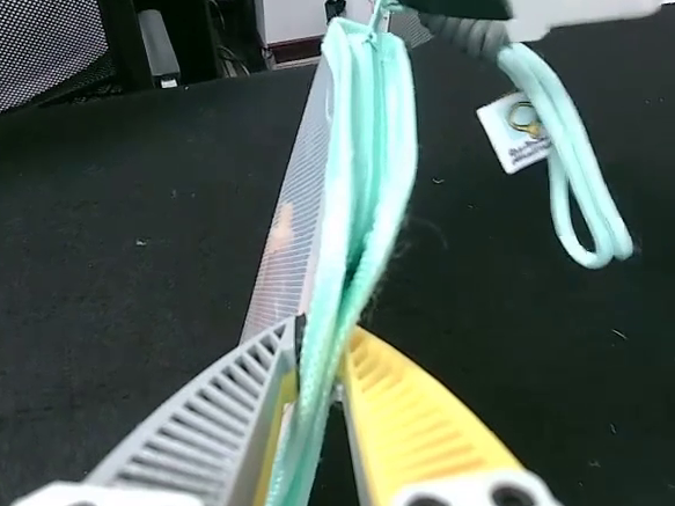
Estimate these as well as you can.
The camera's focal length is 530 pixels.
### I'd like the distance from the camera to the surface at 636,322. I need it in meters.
Around 0.337 m.

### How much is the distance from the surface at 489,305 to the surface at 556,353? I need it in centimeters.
Around 4.8 cm.

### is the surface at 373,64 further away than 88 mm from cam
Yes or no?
Yes.

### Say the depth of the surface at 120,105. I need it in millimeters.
Around 444 mm.

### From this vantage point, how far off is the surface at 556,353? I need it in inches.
Around 12.6 in.

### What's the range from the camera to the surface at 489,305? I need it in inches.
Around 13.4 in.

